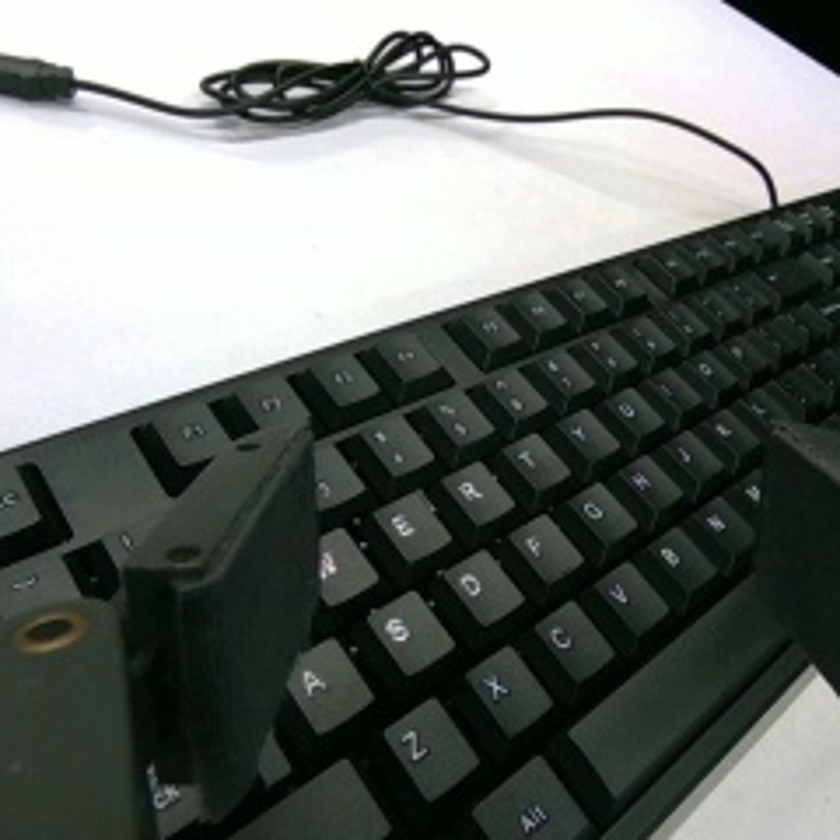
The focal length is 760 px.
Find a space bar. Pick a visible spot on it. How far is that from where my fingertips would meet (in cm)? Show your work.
Where the fingertips would meet: pixel (544, 470), depth ≈ 11.4 cm
Space bar: pixel (631, 736), depth ≈ 14.6 cm
Forward = object depth - fingertip depth = 14.6 - 11.4 = 3.2 cm
Right of the fingertips ≈ 2.0 cm
Down from the fingertips ≈ 5.3 cm
Straight-line distance = √(forward² + right² + down²) = √(3.2² + 2.0² + 5.3²) = 6.5 cm
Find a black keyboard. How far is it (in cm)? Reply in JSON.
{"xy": [547, 659], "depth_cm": 15.2}
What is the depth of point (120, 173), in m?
0.24
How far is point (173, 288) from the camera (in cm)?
21.6
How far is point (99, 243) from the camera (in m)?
0.22
